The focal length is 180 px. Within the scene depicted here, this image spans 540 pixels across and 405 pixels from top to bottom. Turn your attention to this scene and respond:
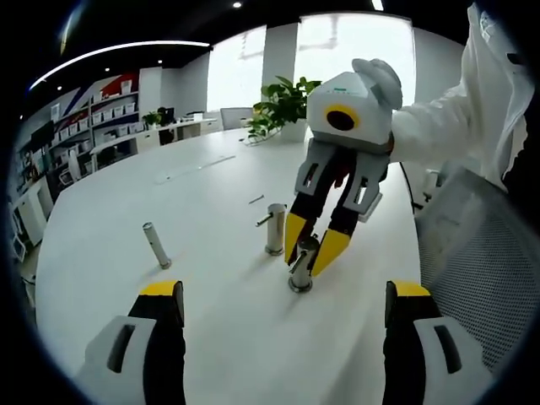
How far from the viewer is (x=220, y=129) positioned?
3.042 meters

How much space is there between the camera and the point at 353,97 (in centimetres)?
10.3

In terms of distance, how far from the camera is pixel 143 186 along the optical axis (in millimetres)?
376

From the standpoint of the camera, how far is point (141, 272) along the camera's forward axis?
0.546 feet

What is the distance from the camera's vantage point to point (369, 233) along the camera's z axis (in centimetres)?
27.1

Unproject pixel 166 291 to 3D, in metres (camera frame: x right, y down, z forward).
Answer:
(-0.064, 0.048, 0.076)

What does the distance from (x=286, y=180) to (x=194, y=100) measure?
481.8 cm

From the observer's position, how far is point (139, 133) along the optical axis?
1.845m

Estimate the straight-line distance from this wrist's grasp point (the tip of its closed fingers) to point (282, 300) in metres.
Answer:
0.065

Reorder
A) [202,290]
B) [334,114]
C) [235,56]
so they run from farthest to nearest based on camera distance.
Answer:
[235,56] → [202,290] → [334,114]

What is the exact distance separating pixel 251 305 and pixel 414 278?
0.218 meters

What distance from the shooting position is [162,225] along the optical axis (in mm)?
251

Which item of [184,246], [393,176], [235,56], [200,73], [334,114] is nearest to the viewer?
[334,114]

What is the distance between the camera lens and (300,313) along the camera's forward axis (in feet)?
0.507

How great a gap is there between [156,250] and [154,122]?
3333mm

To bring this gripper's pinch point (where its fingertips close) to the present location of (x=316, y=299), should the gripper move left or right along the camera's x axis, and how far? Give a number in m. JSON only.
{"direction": "right", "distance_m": 0.034}

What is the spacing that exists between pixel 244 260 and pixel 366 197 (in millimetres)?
157

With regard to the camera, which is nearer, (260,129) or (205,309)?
(205,309)

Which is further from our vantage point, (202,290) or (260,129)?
(260,129)

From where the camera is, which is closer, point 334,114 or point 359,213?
point 334,114

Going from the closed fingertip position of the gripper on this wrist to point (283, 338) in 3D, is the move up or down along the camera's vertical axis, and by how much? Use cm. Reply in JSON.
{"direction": "down", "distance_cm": 6.2}

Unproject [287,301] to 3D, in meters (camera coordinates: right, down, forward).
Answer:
(0.006, 0.099, 0.166)

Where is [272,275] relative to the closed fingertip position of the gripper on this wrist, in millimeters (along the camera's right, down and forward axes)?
(-14, 21, 80)

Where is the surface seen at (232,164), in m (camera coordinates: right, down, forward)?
(-0.149, -0.125, 0.517)

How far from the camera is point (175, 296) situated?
7.7 cm

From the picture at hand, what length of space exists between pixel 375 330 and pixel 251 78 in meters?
3.624

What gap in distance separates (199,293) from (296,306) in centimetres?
10.4
